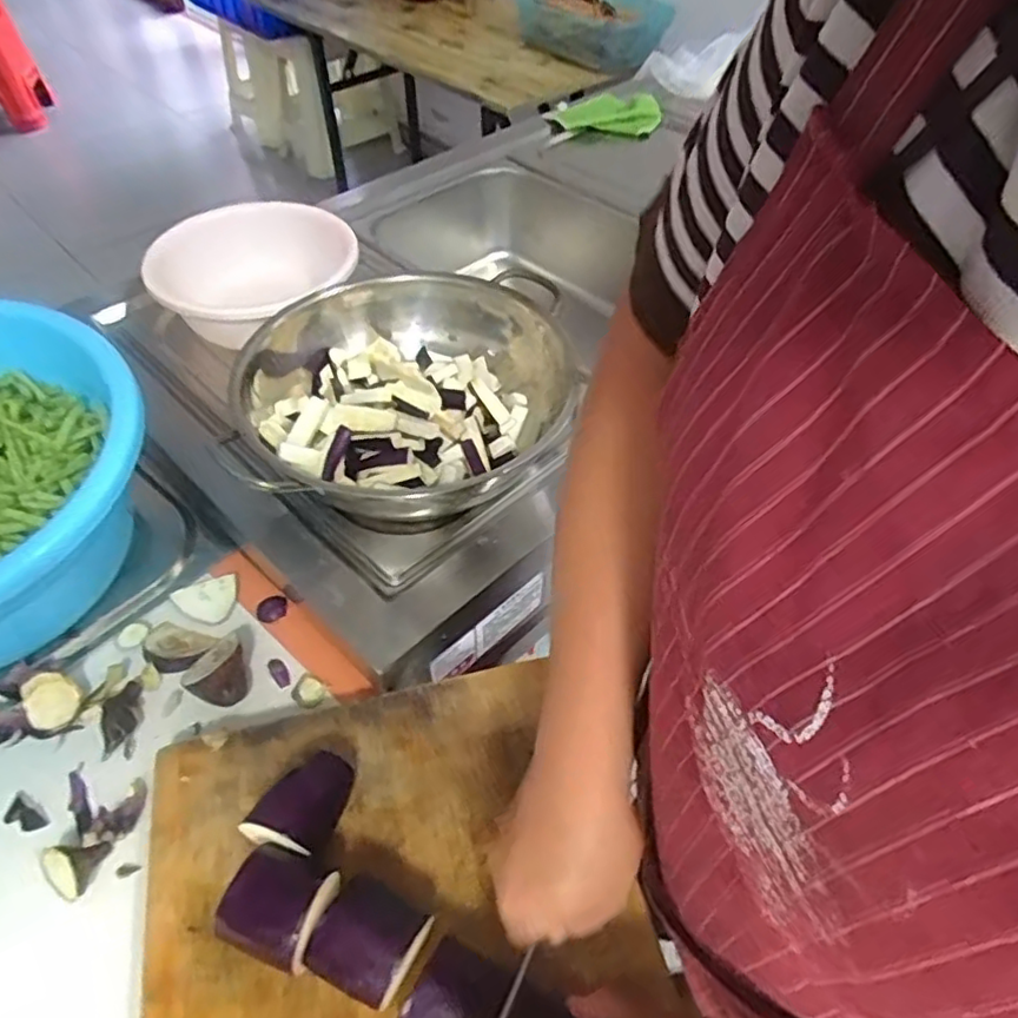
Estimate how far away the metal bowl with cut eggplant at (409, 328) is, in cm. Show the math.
Opposite edges: (227, 395), (577, 395)
Physical size ≈ 33.9 cm
Apparent size = 577 - 227 = 350 px
Focal length ≈ 720 px
Depth = focal length · physical size / apparent size = 720 · 33.9 / 350 = 69.7 cm
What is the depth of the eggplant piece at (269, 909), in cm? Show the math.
Opposite edges: (302, 856), (257, 960)
Physical size ≈ 7.1 cm
Apparent size = √((302 - 257)² + (960 - 856)²) = 113 px
Depth = focal length · physical size / apparent size = 720 · 7.1 / 113 = 45.2 cm
